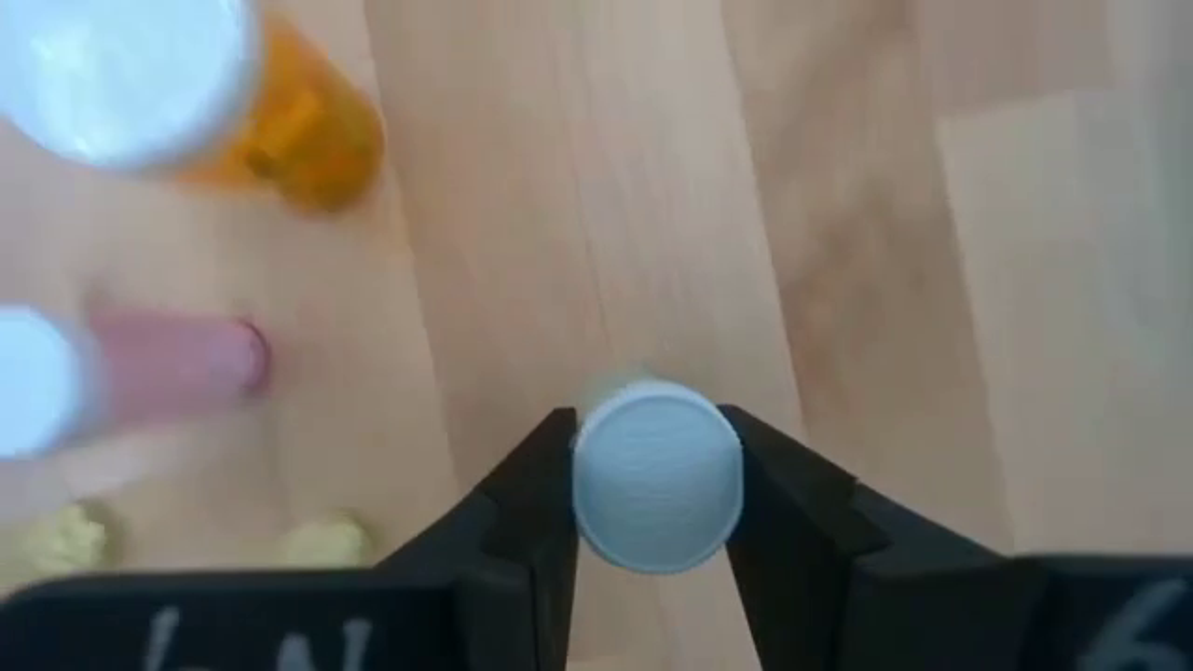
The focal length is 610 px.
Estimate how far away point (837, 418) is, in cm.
15.5
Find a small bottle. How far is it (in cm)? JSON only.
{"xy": [655, 472], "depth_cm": 8.6}
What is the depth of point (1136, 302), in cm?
15.1
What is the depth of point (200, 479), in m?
0.16
